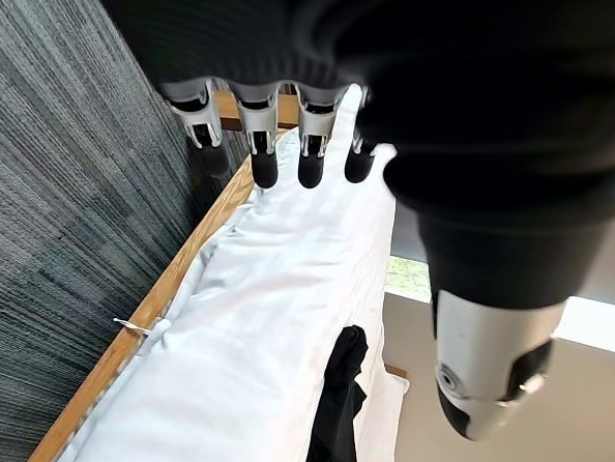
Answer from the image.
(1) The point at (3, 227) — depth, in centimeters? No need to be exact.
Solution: Roughly 54 centimeters
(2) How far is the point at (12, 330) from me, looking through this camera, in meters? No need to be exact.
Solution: Roughly 0.58 meters
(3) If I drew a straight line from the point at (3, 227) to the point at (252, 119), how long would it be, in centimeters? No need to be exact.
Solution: Roughly 61 centimeters
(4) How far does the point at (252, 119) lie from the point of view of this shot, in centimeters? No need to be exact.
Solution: Roughly 15 centimeters
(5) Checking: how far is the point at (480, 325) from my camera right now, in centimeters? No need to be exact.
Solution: Roughly 8 centimeters
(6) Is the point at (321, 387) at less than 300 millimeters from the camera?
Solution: No
